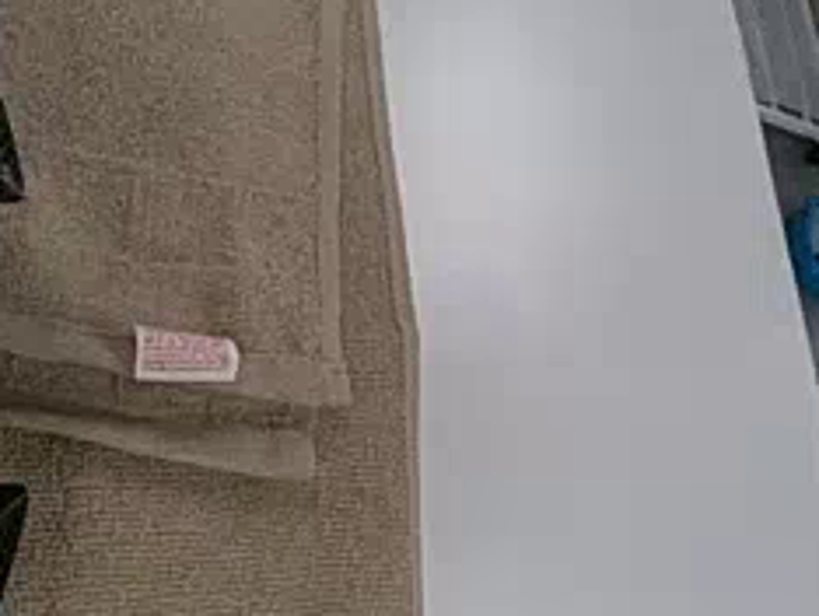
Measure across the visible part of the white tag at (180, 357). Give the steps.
Real size ≈ 2.9 cm
Endpoints: (139, 353), (240, 363)
Size in pixels = √((240 - 139)² + (363 - 353)²) = 101 px
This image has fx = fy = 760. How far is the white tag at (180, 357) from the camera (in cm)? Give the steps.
Depth = focal length · real size / size in pixels = 760 · 2.9 / 101 = 21.8 cm
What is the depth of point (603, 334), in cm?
31.4
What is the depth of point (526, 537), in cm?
27.0
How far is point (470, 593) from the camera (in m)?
0.254
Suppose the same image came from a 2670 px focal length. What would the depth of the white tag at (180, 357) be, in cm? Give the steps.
Depth = focal length · real size / size in pixels = 2670 · 2.9 / 101 = 76.7 cm
